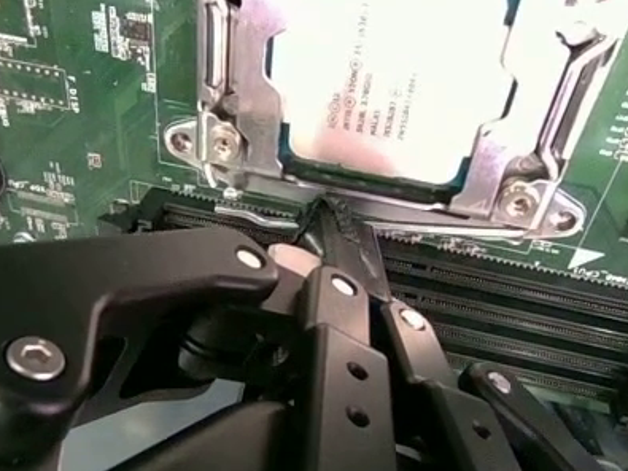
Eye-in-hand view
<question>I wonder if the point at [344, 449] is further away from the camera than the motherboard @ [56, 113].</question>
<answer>Nope.</answer>
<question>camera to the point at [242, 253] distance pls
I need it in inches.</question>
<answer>Close to 4.6in.</answer>
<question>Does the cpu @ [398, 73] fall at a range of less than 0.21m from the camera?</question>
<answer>Yep.</answer>
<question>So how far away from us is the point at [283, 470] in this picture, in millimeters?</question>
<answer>Somewhere near 78mm.</answer>
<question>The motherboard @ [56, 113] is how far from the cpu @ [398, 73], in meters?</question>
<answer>Just about 0.090m.</answer>
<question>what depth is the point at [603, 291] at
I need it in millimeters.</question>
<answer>Roughly 161mm.</answer>
